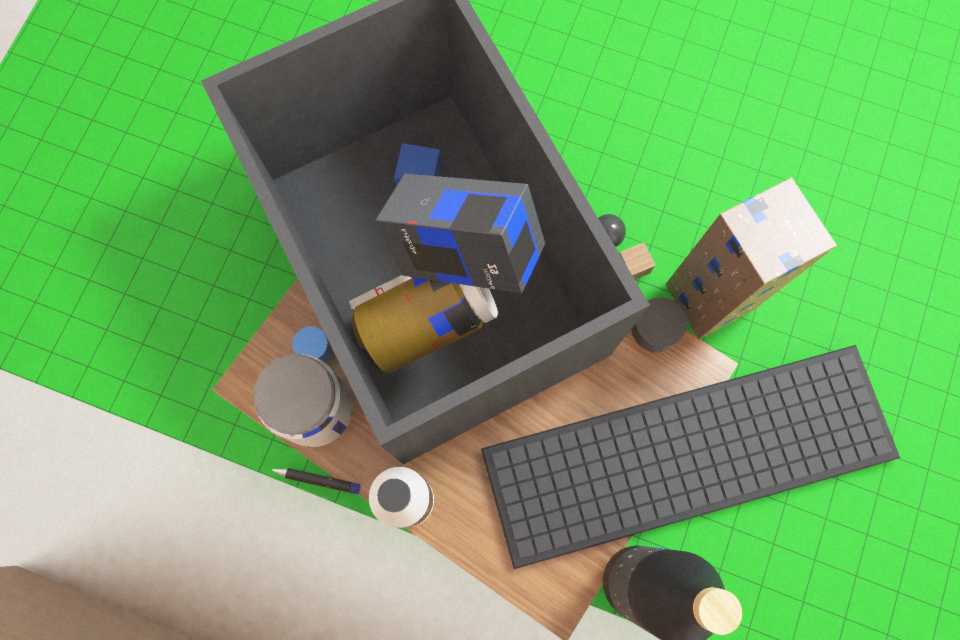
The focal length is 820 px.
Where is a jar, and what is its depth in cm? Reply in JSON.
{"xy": [303, 400], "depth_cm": 80.1}
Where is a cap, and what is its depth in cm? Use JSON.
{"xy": [660, 325], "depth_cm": 90.5}
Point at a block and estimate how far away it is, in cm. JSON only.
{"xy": [638, 260], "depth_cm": 92.4}
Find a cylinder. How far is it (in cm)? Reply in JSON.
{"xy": [312, 343], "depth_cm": 89.7}
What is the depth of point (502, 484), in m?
0.876
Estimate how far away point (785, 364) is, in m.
0.913
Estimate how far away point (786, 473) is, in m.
0.880
